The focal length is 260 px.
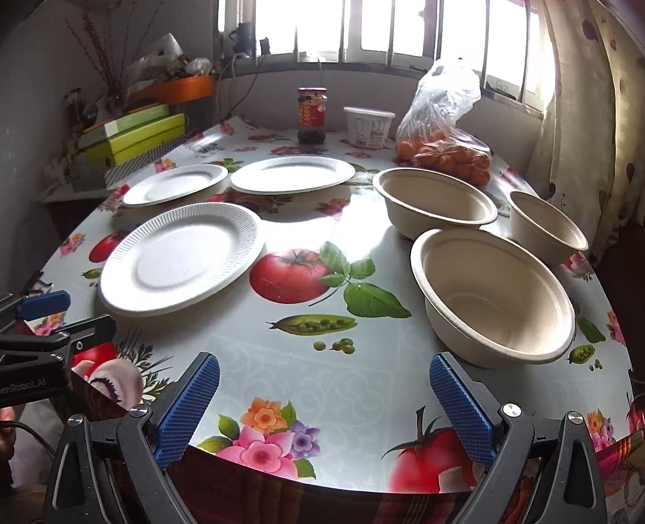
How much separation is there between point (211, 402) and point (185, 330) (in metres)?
0.060

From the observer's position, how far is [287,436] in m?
0.112

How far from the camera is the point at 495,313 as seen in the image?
0.177 metres

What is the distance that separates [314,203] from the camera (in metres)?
0.310

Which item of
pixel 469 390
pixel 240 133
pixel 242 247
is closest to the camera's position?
pixel 469 390

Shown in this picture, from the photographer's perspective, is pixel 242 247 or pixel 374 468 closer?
pixel 374 468

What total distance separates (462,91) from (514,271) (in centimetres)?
34.0

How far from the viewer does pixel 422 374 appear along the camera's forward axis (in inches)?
5.58

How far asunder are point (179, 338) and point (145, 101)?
2.529 ft

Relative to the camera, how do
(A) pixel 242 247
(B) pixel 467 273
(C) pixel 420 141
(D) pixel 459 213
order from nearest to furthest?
(B) pixel 467 273, (A) pixel 242 247, (D) pixel 459 213, (C) pixel 420 141

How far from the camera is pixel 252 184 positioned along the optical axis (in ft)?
1.131

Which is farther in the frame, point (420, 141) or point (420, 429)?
point (420, 141)

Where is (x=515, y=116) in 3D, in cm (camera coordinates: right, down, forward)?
(57.5, -45.2, 53.6)

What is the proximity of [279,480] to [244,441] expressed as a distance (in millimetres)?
28

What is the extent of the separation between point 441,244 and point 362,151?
41.3 cm

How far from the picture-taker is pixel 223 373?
13.9 centimetres

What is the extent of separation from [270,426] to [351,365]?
0.061m

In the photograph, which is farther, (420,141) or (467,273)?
(420,141)

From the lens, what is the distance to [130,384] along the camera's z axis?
123mm

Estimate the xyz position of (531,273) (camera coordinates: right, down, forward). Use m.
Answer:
(0.170, 0.006, 0.164)

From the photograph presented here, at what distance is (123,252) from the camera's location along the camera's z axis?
0.223 m

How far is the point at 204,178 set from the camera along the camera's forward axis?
38.4 cm

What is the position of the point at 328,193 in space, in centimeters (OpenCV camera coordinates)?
(0.8, -9.1, 33.6)
